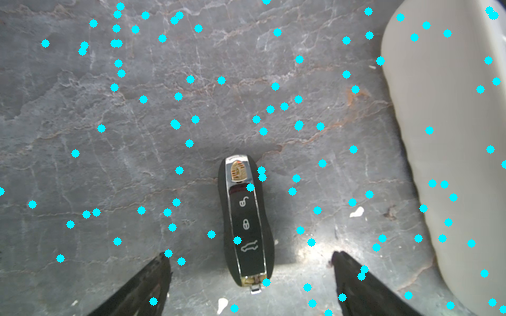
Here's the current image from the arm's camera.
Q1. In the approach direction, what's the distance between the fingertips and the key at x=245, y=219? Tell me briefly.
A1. Still 0.018 m.

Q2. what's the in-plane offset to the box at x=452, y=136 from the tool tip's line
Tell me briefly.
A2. Move 0.109 m to the right and 0.055 m up to align with the box at x=452, y=136.

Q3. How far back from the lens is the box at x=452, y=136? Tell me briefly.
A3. About 0.096 m from the camera.

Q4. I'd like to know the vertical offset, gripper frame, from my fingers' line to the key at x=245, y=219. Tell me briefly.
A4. Jog 0.009 m up.

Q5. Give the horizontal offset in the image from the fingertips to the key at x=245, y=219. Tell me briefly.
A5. 0.003 m to the left or so.

